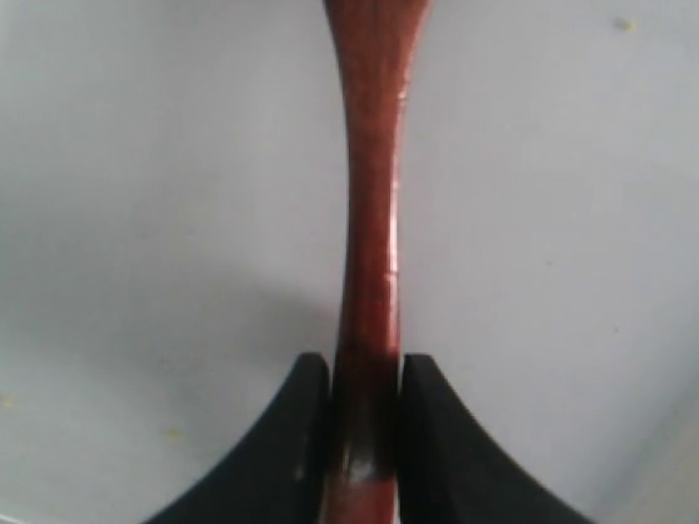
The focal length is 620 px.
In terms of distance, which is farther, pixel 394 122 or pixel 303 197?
pixel 303 197

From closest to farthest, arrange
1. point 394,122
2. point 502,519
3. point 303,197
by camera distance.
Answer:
point 502,519 → point 394,122 → point 303,197

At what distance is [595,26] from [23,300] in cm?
12.2

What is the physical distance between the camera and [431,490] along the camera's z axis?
7.9 cm

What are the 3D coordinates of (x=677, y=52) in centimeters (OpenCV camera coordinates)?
(5.8, -3.7, 10.7)

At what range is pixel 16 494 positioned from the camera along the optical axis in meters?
0.150

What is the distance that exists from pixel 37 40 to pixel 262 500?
0.088 meters

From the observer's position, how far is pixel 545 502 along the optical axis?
7.3 centimetres

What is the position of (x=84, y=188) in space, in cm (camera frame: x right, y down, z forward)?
(-5.0, -1.4, 12.0)

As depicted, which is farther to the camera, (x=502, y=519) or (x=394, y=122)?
(x=394, y=122)

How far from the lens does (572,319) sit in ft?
0.422

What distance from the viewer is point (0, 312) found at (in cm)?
13.1

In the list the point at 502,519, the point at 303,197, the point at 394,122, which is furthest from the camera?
the point at 303,197

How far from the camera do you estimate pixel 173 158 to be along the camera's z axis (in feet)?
0.384

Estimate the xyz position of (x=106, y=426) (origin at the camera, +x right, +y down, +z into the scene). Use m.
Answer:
(-0.054, 0.037, 0.142)

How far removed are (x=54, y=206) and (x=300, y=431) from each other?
69 millimetres

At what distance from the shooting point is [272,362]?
0.135 metres

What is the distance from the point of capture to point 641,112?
0.366 feet

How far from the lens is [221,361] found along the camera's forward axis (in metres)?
0.135

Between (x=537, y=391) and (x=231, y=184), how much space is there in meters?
0.079

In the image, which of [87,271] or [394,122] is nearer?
[394,122]

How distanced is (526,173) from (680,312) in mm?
46

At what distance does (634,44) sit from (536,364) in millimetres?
67
